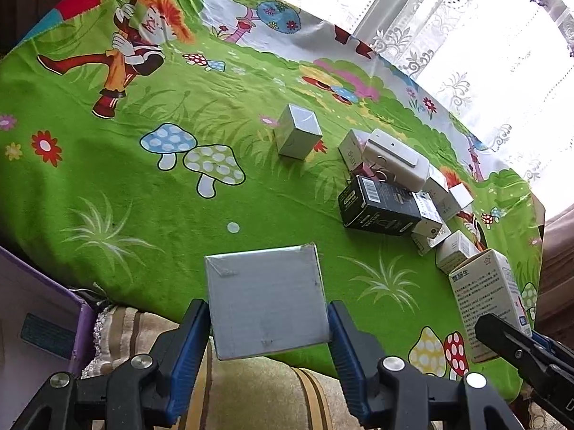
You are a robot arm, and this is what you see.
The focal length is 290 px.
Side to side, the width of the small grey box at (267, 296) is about 1.7 inches.
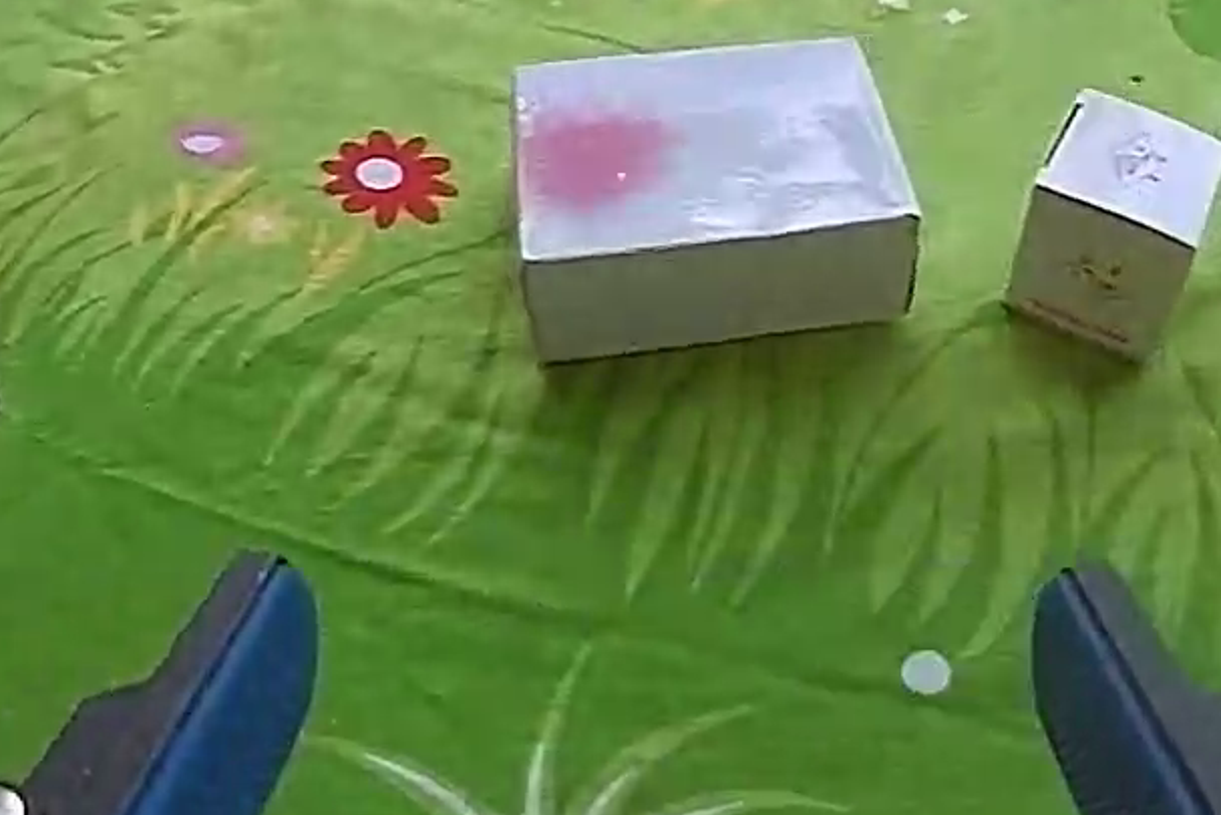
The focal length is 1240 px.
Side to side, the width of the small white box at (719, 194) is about 3.4 inches.
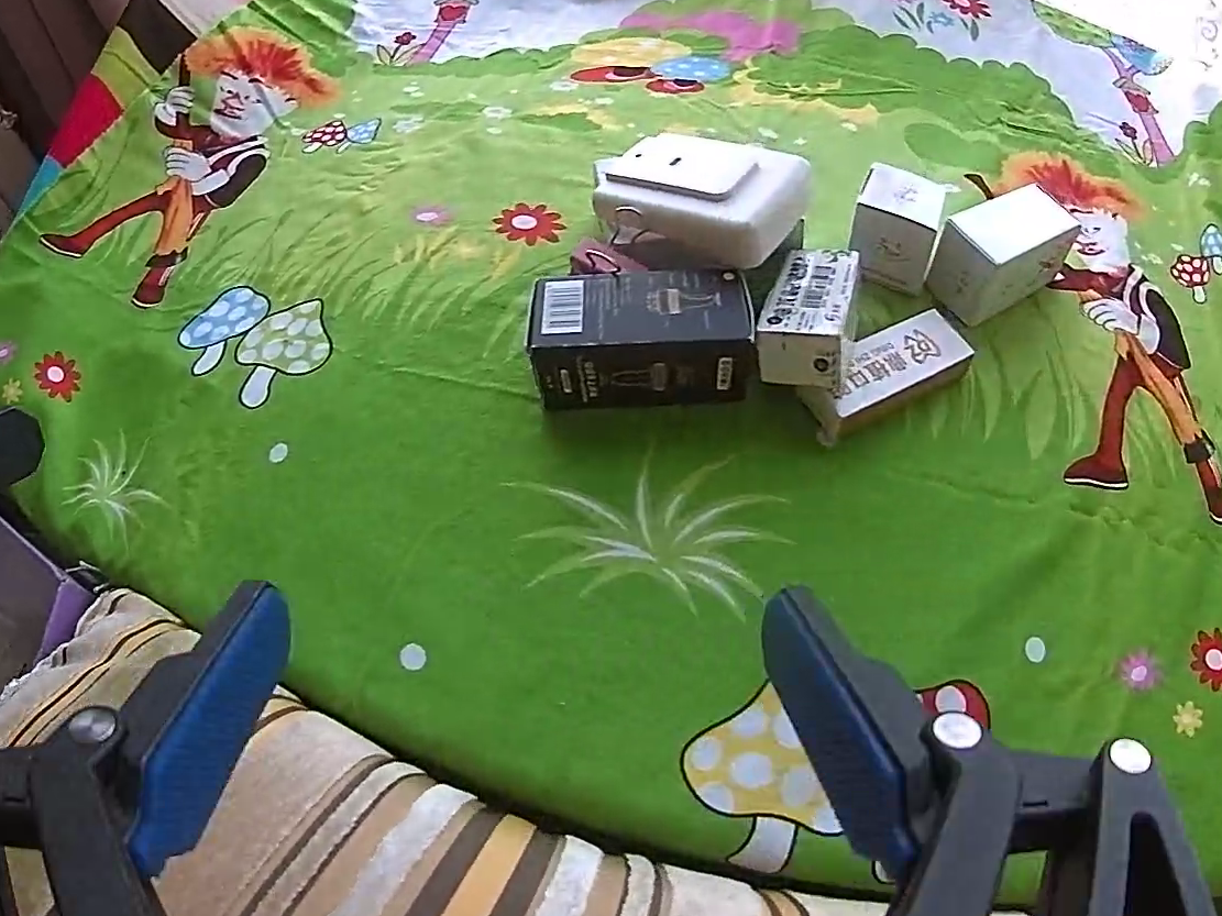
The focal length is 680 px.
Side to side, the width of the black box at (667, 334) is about 2.0 inches.
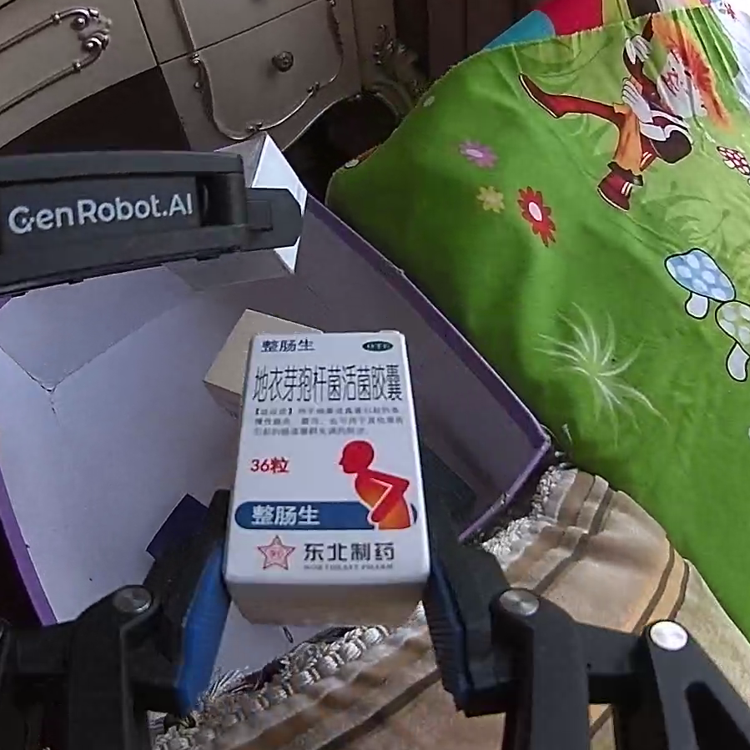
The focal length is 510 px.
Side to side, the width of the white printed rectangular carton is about 1.5 inches.
